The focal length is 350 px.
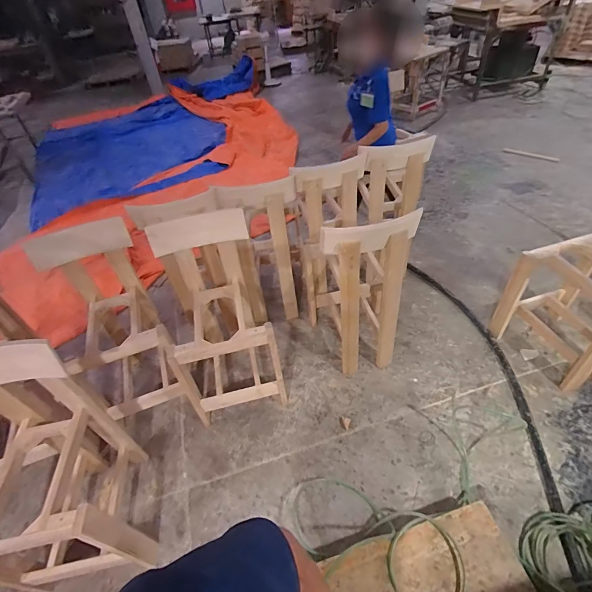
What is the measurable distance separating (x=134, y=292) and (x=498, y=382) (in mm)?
1804

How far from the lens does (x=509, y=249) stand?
2363 millimetres

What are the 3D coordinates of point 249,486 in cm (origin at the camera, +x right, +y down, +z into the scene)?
(-19.8, 80.5, 149.2)

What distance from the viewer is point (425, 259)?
2.492m

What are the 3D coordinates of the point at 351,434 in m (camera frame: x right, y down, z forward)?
(0.261, 0.649, 1.646)

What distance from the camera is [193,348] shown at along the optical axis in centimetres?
138.1

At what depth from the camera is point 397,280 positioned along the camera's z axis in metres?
1.522

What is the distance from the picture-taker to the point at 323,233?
1325 millimetres

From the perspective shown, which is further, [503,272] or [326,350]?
[503,272]

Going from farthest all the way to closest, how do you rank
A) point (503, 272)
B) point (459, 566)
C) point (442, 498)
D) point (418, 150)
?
1. point (503, 272)
2. point (418, 150)
3. point (442, 498)
4. point (459, 566)

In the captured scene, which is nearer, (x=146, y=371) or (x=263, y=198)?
(x=263, y=198)

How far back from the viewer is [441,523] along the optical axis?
1.284m

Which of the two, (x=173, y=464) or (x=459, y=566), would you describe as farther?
(x=173, y=464)

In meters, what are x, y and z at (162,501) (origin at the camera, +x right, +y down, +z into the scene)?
(-0.568, 0.875, 1.500)

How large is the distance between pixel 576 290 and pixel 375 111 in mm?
1478

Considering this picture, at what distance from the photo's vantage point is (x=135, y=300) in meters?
1.585

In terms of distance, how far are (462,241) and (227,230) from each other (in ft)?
5.949

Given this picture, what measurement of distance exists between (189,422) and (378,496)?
0.919m

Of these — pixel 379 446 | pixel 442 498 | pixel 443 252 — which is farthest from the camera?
pixel 443 252

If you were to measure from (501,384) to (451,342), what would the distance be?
0.317 meters

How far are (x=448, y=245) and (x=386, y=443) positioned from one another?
60.76 inches

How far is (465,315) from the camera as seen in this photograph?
2.056m

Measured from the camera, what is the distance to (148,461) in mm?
1615
